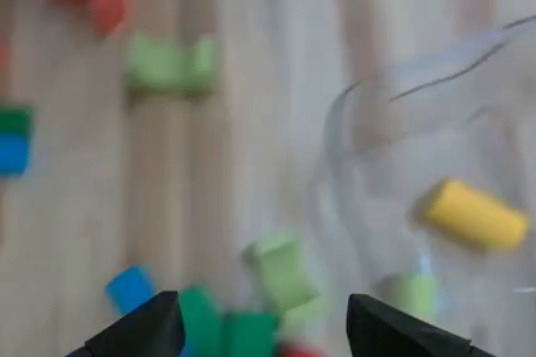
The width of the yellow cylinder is 3.5 centimetres.
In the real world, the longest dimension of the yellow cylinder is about 6.6 centimetres.
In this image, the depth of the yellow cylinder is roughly 28.9 centimetres.
